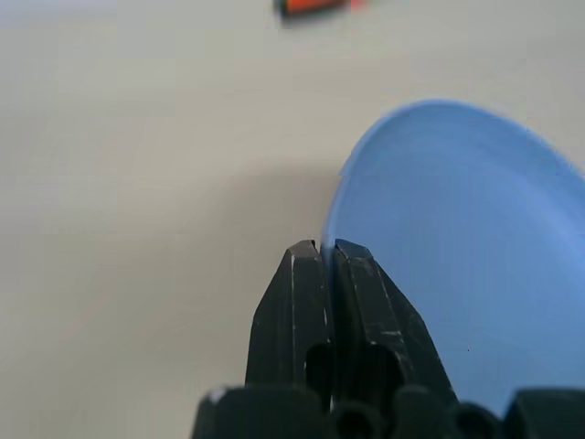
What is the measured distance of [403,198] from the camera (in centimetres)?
14.5

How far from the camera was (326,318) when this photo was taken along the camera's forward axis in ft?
0.220

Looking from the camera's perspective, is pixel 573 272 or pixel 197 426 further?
pixel 573 272

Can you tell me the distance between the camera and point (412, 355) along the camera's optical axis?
0.202 ft

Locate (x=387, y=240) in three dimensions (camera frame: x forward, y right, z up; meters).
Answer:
(0.133, 0.035, -0.007)

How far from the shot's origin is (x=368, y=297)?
0.230ft

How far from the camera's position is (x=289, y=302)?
70 mm

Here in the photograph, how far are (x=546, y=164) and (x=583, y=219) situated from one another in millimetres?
34

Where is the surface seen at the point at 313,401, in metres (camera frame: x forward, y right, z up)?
(0.050, 0.003, -0.025)

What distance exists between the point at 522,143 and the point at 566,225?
0.160ft

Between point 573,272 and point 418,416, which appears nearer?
point 418,416

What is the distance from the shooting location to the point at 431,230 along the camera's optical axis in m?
0.147

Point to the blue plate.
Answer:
[458, 257]

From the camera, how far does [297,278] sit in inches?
2.96

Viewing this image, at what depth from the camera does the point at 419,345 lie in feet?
0.208

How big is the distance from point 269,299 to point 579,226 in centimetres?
19.0

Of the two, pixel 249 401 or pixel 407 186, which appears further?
pixel 407 186

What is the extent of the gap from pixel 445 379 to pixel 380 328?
0.013 m
